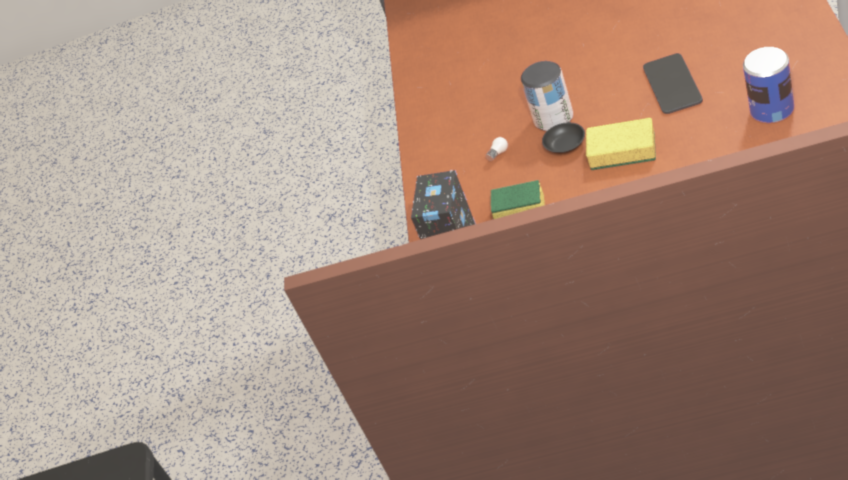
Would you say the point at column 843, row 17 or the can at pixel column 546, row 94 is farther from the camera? The point at column 843, row 17
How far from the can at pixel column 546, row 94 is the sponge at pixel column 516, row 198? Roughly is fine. About 0.2 meters
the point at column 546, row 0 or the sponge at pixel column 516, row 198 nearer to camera The sponge at pixel column 516, row 198
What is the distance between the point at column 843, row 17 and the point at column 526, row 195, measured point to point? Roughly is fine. About 1.3 meters
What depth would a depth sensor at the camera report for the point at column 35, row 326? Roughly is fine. About 3.6 meters
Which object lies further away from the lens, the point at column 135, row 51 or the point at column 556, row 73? The point at column 135, row 51
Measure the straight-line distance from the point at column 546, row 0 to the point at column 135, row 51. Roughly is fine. About 2.4 meters
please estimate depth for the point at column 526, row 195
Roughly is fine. About 2.1 meters
